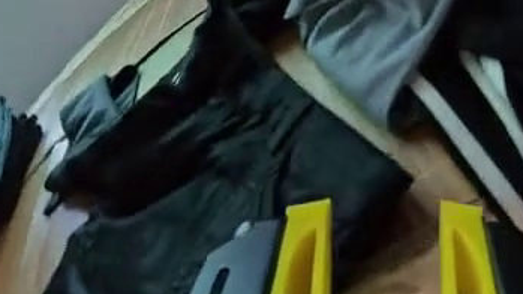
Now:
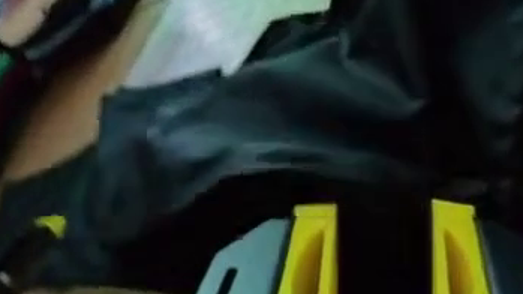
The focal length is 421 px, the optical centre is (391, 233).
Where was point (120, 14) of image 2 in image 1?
[13, 185]
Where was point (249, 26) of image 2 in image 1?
hidden
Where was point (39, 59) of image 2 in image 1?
out of view
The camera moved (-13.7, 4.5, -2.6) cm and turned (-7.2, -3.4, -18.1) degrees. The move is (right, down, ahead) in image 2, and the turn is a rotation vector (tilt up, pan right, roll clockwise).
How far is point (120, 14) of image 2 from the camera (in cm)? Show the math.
In image 1: (13, 185)
Lens distortion: too large to triangulate
Depth ≈ 88.4 cm
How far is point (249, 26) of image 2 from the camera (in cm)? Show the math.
In image 1: hidden, so can't triangulate
Depth ≈ 61.8 cm
